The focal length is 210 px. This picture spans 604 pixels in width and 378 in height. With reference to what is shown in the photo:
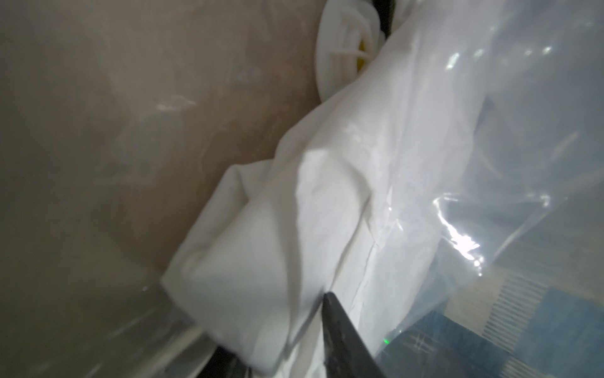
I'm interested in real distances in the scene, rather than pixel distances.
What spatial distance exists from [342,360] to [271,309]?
28mm

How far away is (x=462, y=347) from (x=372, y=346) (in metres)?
0.70

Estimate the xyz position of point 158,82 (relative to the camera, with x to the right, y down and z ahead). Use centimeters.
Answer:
(-3.0, -2.1, 4.7)

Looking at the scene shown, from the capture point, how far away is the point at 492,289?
0.53 m

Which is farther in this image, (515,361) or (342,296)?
(515,361)

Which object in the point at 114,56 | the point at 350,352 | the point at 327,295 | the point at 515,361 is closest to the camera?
the point at 114,56

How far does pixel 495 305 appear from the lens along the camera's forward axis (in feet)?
1.76

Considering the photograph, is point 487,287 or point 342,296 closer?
point 342,296

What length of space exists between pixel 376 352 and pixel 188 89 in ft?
0.69

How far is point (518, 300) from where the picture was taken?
0.50 metres

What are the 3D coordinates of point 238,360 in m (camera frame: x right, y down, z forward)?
(-0.016, 0.046, 0.059)

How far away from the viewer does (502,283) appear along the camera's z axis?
0.52 metres

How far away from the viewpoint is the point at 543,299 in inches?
18.70

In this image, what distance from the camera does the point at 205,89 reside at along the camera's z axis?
0.176ft

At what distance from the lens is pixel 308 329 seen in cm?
8.4

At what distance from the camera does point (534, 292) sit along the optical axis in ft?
1.58

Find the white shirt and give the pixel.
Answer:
(294, 229)

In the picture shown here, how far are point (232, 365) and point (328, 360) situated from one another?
0.04 m
